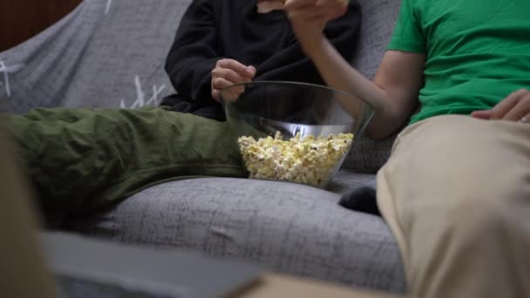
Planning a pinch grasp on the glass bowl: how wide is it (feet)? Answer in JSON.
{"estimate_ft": 0.8}
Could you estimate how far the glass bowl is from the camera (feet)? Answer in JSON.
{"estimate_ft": 5.4}
